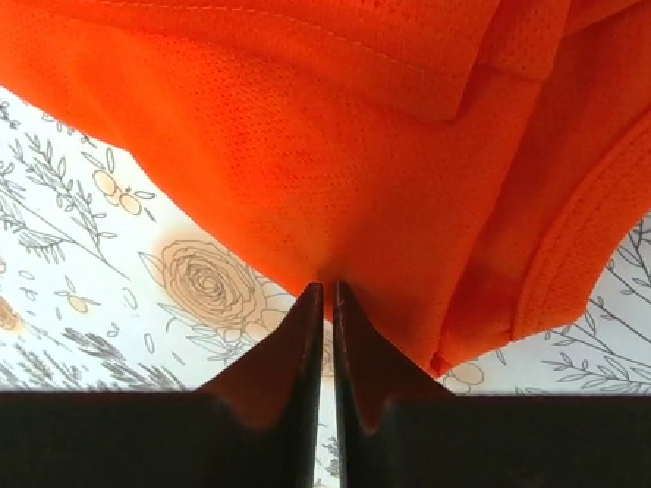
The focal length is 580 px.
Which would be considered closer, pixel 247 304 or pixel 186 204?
pixel 186 204

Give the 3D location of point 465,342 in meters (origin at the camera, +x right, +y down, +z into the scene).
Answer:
(0.034, 0.024, 0.141)

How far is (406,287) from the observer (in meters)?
0.134

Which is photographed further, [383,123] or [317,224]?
[317,224]

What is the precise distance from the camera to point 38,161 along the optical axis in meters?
0.193

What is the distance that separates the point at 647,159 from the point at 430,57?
0.047 m

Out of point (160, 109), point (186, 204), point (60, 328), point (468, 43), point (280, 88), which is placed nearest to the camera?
point (468, 43)

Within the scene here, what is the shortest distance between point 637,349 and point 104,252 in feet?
0.571

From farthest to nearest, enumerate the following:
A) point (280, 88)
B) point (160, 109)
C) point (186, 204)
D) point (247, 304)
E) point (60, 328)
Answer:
point (60, 328) > point (247, 304) > point (186, 204) > point (160, 109) > point (280, 88)

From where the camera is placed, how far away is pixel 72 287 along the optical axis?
23.4 centimetres

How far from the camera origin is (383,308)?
0.463 ft

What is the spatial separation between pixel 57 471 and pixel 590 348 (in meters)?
0.148

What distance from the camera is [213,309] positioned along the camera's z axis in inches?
8.13

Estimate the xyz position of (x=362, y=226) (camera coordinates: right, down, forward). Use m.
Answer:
(0.008, -0.004, 0.126)

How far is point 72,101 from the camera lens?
0.147 meters

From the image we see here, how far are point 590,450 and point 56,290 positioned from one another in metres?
0.245

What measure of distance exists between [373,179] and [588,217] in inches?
1.74

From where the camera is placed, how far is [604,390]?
0.523 ft

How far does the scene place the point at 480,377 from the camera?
175 millimetres

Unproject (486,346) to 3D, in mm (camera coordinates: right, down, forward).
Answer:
(39, 25, 140)

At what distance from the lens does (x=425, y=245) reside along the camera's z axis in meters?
0.124

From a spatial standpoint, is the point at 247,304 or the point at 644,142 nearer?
the point at 644,142
